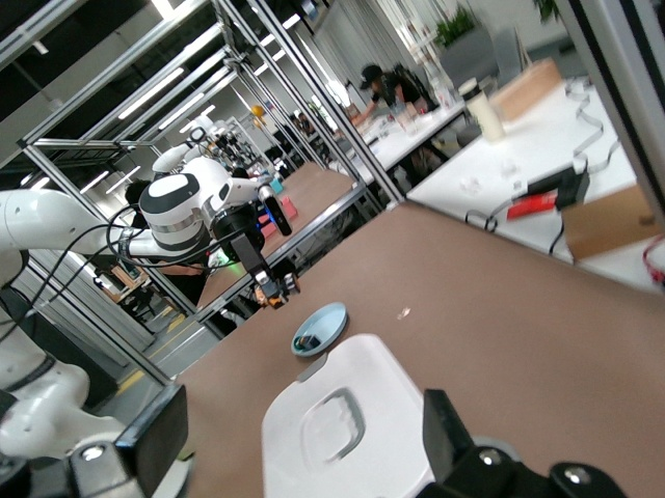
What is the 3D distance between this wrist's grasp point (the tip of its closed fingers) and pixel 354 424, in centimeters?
38.5

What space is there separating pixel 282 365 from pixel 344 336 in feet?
0.687

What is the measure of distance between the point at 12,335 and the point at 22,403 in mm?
133

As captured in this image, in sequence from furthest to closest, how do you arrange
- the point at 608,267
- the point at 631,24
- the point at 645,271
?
the point at 608,267 > the point at 645,271 > the point at 631,24

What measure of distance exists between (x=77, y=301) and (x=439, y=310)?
1.255m

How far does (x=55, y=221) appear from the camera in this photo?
692 millimetres

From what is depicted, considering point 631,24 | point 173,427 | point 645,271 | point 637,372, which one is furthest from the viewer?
point 645,271

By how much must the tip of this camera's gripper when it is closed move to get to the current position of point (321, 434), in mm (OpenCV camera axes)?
(-7, 188, 376)

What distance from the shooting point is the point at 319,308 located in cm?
123.2

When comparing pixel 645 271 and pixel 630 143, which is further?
pixel 645 271

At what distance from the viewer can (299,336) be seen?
109.0cm

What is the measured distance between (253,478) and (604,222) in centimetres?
81.7

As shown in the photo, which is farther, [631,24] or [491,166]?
[491,166]

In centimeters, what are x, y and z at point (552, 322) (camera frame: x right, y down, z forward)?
(34.9, 11.5, 64.2)

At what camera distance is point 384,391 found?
0.523m

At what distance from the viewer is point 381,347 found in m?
0.609

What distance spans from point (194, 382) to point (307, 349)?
57.7cm

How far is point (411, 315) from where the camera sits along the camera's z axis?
899 mm

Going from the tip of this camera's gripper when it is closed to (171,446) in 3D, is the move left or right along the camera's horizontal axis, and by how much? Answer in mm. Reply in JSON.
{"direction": "left", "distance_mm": 44}

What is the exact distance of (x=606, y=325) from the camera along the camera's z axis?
577 millimetres

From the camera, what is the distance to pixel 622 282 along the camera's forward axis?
0.620 m

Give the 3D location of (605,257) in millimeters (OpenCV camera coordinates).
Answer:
(463, 12, 682)

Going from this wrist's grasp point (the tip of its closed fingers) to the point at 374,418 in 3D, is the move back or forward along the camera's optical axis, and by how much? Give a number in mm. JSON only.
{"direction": "forward", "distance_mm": 334}

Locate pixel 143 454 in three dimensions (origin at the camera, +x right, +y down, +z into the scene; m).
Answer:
(-0.055, 0.059, 0.116)

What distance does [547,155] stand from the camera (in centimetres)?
110.3

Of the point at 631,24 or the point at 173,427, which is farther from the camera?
the point at 631,24

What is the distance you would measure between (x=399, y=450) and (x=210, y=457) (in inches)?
27.43
